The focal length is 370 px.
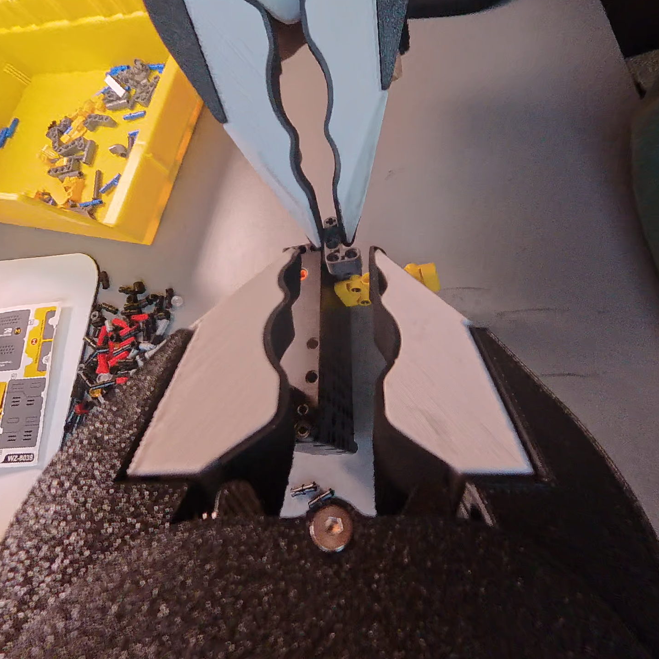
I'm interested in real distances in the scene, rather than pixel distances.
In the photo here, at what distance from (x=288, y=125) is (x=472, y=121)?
16.8cm

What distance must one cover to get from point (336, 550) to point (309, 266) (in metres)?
0.157

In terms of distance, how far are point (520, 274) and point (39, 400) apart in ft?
1.202

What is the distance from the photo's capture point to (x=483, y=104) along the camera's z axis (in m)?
0.241

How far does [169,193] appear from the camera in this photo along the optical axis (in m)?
0.316

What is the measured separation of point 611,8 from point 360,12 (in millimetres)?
319

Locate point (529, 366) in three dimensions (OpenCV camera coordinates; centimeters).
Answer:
(11.3, 1.9, 20.7)

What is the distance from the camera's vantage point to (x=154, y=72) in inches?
13.80

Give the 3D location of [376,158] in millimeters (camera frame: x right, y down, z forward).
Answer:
(35, -128, 261)

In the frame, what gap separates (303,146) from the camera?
284 mm

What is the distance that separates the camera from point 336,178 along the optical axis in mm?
146

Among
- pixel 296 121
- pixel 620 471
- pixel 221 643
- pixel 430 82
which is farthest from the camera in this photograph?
pixel 296 121

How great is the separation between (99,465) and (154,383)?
0.019m

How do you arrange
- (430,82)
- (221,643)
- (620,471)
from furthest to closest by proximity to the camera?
(430,82) → (620,471) → (221,643)

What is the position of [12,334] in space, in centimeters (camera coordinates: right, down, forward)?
(-26.7, 0.1, 32.4)

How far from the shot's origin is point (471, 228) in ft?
0.754

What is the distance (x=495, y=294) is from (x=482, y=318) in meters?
0.017

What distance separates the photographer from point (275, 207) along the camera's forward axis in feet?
0.923

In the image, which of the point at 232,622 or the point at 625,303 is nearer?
the point at 232,622

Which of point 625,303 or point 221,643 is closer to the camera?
point 221,643

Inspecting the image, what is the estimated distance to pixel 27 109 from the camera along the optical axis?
406 millimetres

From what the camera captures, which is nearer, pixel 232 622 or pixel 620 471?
pixel 232 622

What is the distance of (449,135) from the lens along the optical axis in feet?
0.805
